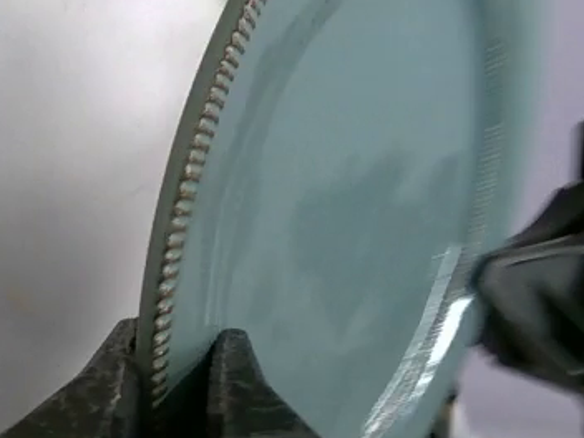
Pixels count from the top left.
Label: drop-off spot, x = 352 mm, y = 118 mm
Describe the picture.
A close-up shows a pale blue-green plate with a beaded, brown-flecked rim tilted up at dark gripper fingers, with a pale surface to the left and a blurry black object to the right.
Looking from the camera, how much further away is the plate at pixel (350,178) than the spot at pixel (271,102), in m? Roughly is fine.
0.05 m
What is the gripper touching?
The gripper appears to be holding the edge of a pale blue-green plate with a beaded rim.
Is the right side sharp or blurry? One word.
Blurry
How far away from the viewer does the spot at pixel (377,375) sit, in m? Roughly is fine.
0.25 m
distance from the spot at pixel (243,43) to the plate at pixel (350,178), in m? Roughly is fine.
0.08 m
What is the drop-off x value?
352 mm
